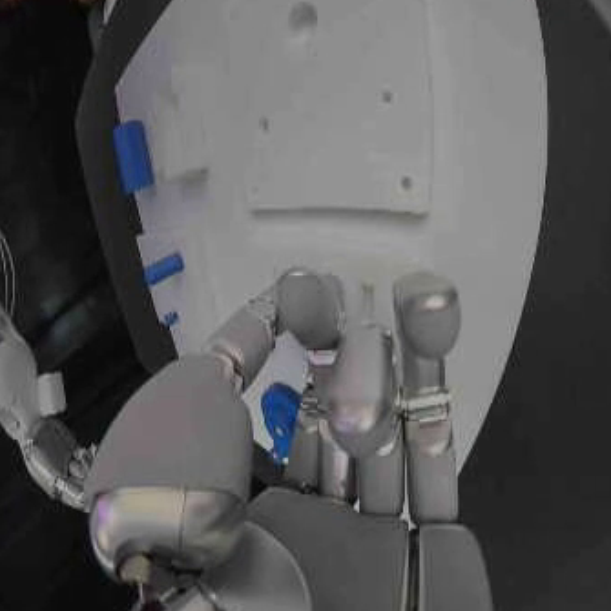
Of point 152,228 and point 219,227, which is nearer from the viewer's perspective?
point 219,227

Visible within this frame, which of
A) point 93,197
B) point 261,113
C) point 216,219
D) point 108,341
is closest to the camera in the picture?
point 261,113

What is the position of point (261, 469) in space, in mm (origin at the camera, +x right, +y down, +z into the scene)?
(-64, 197, 330)

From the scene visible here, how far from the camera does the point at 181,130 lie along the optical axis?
150 mm

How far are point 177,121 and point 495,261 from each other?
0.21 meters

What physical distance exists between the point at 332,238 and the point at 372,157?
0.04 metres

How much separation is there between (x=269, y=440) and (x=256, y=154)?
0.24m

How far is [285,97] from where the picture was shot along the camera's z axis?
120mm

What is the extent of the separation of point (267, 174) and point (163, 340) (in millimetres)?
355

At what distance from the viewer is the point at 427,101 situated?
87mm

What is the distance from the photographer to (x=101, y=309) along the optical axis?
878 mm

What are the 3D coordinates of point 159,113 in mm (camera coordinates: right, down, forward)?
(-117, -134, 164)

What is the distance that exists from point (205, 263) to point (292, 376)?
114 millimetres

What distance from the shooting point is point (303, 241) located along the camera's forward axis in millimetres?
145

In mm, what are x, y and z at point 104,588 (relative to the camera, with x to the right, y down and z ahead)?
(-548, 614, 333)

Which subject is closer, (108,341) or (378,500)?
(378,500)

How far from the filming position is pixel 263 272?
0.17 m

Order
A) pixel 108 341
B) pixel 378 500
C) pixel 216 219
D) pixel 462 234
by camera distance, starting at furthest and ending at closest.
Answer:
pixel 108 341 > pixel 216 219 > pixel 462 234 > pixel 378 500

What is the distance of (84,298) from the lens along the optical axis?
0.80 m

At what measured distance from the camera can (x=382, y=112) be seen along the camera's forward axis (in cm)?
9.9

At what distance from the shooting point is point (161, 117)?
16.2 cm

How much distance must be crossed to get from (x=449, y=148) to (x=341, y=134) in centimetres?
5.0
